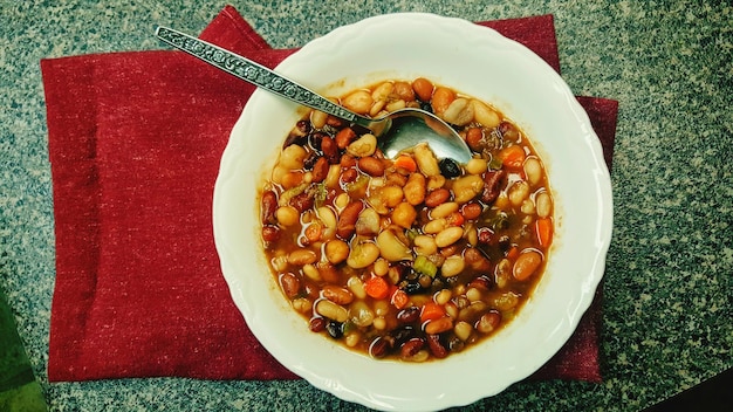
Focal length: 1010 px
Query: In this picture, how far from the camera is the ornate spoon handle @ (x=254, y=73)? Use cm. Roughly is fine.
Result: 53 cm
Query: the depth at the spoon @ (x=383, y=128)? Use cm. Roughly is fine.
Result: 55 cm
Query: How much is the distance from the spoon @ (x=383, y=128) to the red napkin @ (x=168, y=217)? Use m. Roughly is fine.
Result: 0.13 m
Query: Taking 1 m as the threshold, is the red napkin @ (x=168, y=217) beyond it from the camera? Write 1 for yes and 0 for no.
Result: 0
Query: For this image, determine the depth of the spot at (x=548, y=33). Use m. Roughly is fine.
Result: 0.56 m
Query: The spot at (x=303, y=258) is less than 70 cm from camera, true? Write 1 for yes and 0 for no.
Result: 1
